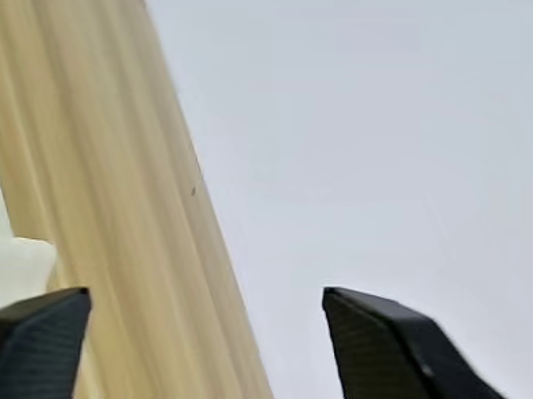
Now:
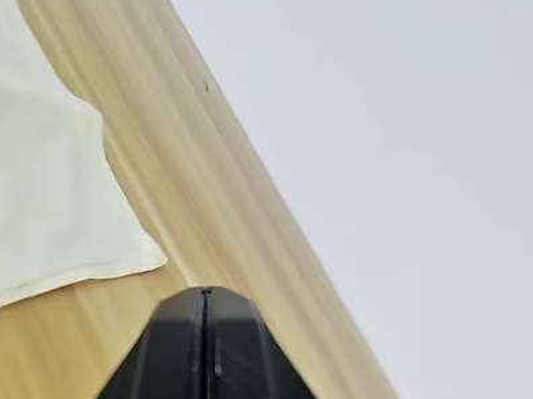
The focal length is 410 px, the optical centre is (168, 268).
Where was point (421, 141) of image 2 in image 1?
hidden
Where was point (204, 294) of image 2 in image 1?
on the gripper
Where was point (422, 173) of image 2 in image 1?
hidden
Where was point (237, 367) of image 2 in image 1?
on the gripper
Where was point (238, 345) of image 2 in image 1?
on the gripper
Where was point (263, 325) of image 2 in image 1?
on the gripper
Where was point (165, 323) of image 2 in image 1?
on the gripper
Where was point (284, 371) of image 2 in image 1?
on the gripper
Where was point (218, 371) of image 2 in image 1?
on the gripper
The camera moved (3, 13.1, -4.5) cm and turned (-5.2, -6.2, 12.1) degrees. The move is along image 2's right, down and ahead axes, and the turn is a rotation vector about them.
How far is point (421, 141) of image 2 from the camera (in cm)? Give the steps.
In image 1: hidden, so can't triangulate
Depth ≈ 48.1 cm
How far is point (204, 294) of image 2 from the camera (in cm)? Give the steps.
In image 1: it moves with the camera, so can't triangulate
Depth ≈ 8.7 cm
